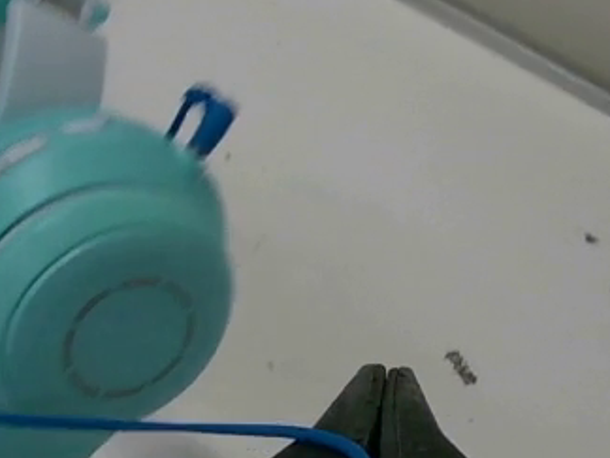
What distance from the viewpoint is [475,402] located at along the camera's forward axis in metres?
0.486

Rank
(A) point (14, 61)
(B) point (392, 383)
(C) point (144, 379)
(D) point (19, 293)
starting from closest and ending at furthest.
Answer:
(B) point (392, 383)
(D) point (19, 293)
(C) point (144, 379)
(A) point (14, 61)

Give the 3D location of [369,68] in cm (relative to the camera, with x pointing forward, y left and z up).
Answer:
(68.1, -6.1, 14.4)

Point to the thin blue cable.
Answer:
(98, 425)

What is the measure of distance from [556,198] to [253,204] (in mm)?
248

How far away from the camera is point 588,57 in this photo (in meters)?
0.692

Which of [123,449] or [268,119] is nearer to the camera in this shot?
[123,449]

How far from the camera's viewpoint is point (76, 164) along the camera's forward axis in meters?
0.182

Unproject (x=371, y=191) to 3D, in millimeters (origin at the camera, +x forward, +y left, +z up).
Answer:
(594, -55, 29)

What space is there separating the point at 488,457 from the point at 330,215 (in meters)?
0.219

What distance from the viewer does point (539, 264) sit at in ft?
1.825

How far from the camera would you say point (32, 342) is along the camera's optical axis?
17.5cm

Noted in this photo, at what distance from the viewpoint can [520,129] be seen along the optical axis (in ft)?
2.118

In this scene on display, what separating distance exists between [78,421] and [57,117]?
2.92 inches

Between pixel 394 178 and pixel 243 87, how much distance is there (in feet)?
0.510

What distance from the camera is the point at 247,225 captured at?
22.40 inches

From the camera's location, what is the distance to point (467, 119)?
649 mm
